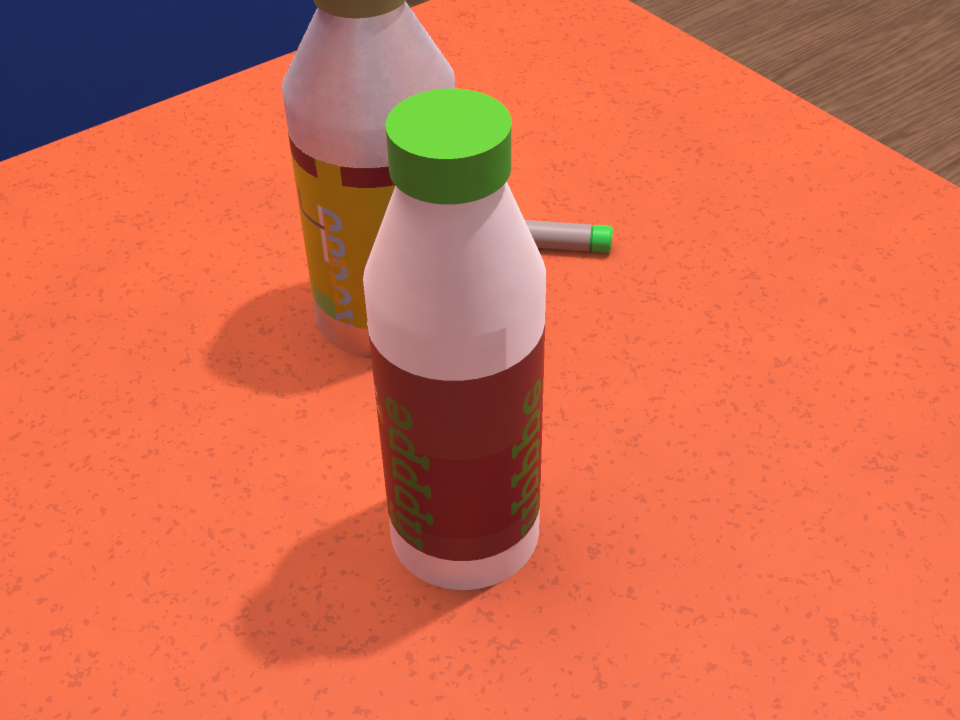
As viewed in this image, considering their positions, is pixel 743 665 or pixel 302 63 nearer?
pixel 743 665

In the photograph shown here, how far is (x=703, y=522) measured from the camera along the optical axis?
40.1cm

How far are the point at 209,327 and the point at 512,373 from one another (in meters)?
0.187

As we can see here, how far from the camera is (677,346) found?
46.0cm

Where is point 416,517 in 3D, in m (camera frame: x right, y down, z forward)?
(-0.019, 0.047, 0.364)

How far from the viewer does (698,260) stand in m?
0.496

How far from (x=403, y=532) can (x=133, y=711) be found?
0.093m

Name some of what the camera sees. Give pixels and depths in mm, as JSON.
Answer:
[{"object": "bottle", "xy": [457, 344], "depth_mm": 309}]

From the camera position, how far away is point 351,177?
40.0cm

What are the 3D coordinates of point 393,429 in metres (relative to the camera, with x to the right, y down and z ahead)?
(-0.024, 0.019, 0.343)

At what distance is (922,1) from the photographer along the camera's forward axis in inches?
84.97

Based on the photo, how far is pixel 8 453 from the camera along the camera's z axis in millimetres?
427

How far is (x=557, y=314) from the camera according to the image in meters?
0.474

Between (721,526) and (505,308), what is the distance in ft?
0.439

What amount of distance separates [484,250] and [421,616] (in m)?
0.132

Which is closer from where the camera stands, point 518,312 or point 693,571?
point 518,312

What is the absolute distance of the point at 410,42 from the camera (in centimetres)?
38.7

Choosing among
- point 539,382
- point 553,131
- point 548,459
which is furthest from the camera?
point 553,131
